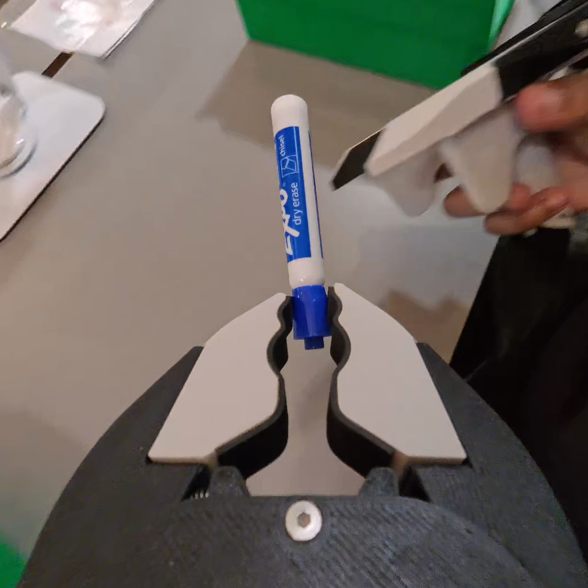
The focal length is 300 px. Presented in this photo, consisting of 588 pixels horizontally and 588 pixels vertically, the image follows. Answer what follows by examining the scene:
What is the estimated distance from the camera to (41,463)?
25.9cm

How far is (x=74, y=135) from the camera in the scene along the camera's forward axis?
1.278ft

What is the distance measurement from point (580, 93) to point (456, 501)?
0.179m

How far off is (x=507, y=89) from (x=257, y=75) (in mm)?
347

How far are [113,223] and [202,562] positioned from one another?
0.365 m

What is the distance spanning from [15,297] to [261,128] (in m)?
0.315

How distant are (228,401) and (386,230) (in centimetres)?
26.1

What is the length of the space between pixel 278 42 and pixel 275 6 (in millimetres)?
39

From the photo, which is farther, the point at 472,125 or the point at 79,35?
the point at 79,35

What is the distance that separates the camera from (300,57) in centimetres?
39.2

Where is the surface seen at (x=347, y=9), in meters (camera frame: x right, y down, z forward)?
(0.055, -0.279, 0.320)

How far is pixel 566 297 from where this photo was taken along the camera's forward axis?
29.0 centimetres

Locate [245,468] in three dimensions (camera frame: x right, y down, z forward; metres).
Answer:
(-0.011, 0.041, 0.068)

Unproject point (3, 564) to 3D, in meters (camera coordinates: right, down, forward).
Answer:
(-0.214, 0.202, 0.219)

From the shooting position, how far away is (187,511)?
0.161ft

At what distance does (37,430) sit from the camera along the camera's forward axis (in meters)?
0.271

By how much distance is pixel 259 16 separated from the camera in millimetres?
376

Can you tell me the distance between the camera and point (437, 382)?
77 millimetres

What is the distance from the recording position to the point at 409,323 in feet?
0.854
